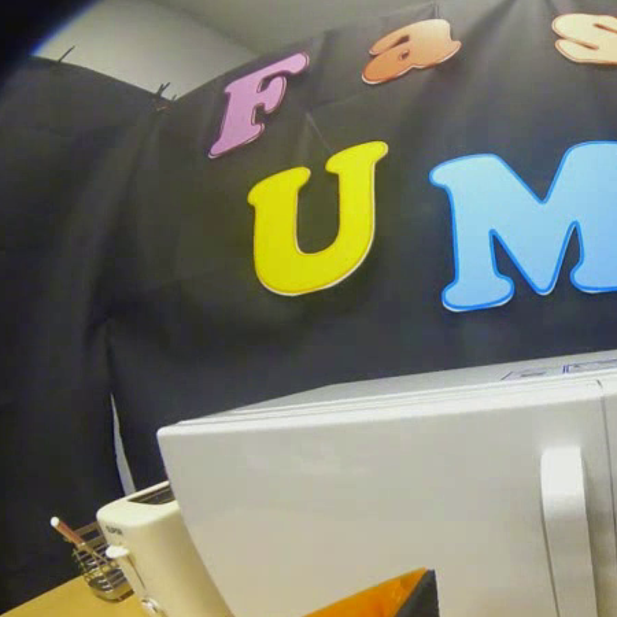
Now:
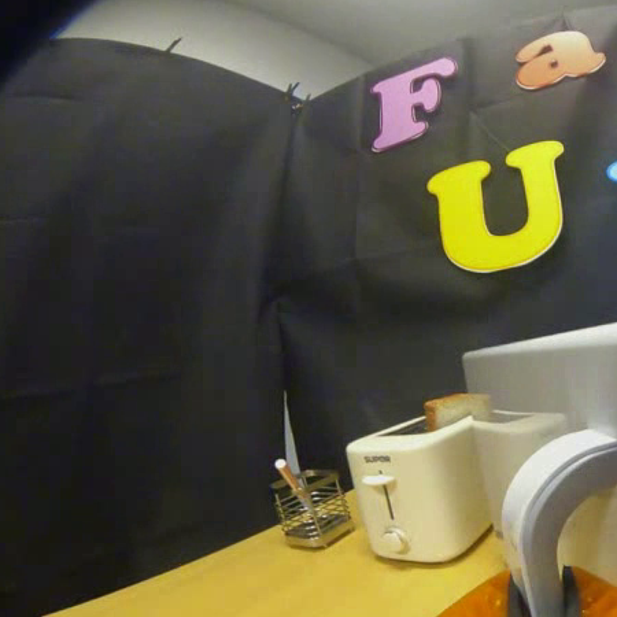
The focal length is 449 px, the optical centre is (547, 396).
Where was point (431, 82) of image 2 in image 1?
[278, 80]
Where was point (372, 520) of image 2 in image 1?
[135, 586]
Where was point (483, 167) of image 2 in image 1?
[303, 174]
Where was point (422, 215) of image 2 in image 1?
[240, 229]
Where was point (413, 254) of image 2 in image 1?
[228, 273]
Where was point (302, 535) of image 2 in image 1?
[99, 587]
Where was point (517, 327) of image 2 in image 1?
[321, 360]
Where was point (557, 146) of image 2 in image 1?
[381, 147]
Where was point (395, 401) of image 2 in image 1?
hidden
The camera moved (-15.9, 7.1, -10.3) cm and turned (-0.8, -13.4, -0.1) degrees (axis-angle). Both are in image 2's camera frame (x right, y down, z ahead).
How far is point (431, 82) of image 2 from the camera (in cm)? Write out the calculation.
Same point in image 1: (278, 80)
Lens distortion: too large to triangulate
Depth by eye ≈ 89.5 cm
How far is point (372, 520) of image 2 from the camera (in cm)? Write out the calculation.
Same point in image 1: (135, 586)
Lens distortion: too large to triangulate
Depth by eye ≈ 46.2 cm
